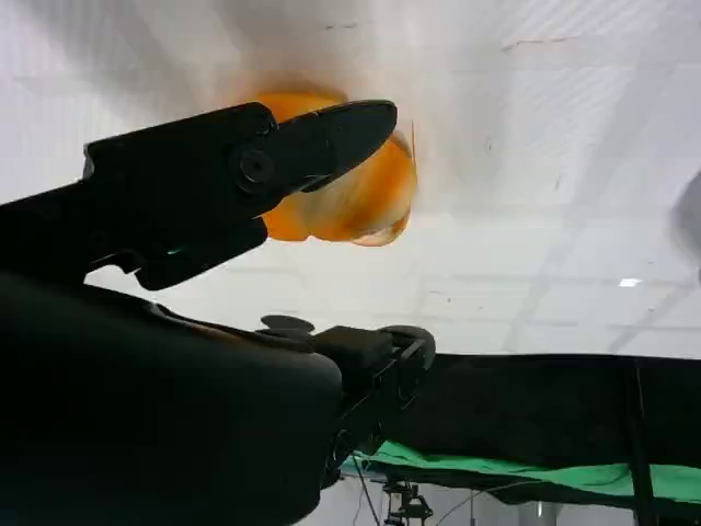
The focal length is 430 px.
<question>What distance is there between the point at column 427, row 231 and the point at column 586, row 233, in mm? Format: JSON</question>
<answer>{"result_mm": 90}</answer>
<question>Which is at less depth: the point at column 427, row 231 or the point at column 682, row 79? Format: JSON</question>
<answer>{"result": "point at column 682, row 79"}</answer>
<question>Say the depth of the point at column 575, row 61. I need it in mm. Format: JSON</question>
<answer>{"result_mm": 146}</answer>
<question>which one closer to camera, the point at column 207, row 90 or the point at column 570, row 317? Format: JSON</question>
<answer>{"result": "point at column 207, row 90"}</answer>
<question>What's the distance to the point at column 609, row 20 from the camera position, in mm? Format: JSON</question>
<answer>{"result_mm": 131}</answer>
